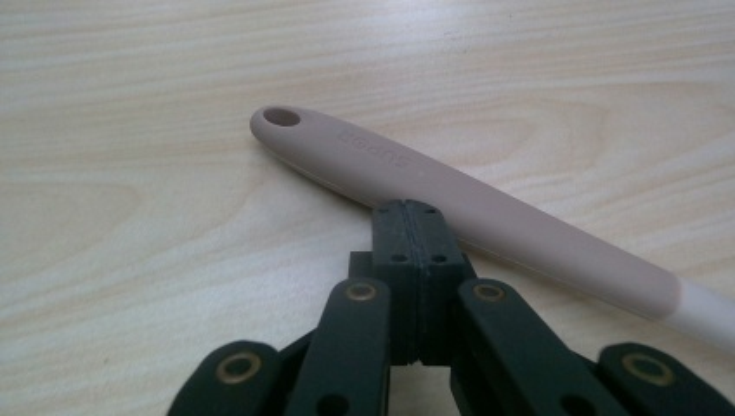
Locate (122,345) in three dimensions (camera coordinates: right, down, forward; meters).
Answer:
(-0.071, 0.040, 0.108)

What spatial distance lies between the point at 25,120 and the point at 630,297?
197 millimetres

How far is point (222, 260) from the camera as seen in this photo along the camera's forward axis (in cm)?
11.8

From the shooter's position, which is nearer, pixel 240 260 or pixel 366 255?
pixel 366 255

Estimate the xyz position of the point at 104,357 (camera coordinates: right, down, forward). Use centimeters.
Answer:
(-7.5, 4.3, 10.7)

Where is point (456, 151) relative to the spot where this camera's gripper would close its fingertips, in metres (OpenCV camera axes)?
(0.022, -0.027, 0.019)

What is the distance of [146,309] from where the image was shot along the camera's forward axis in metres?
0.11

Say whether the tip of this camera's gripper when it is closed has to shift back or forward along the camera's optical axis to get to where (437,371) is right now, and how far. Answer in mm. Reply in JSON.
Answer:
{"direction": "back", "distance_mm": 18}

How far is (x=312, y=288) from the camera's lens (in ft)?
0.38

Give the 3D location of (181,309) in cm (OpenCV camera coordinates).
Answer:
(-5.6, 3.0, 11.2)

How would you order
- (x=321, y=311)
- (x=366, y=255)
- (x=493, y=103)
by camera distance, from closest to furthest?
(x=366, y=255)
(x=321, y=311)
(x=493, y=103)

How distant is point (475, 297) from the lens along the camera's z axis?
70mm

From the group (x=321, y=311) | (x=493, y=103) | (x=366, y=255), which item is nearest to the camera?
(x=366, y=255)

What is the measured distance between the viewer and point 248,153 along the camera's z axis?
0.431 ft

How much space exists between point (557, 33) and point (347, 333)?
156 mm

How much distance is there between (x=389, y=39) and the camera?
15.3cm

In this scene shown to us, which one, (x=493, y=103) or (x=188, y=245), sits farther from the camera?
(x=493, y=103)

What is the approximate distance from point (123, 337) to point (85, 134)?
0.244 ft

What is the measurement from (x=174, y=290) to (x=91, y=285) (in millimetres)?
26

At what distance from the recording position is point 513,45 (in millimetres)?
153

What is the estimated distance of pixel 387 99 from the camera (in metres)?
0.14

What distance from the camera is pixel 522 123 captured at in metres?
0.14

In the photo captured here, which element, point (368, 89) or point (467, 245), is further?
point (368, 89)

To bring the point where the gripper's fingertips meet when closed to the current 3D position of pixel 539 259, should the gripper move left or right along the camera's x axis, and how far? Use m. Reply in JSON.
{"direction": "right", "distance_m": 0.031}

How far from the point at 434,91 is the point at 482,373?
107mm

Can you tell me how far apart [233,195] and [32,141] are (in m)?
0.08

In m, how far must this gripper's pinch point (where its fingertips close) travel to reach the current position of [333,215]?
0.02
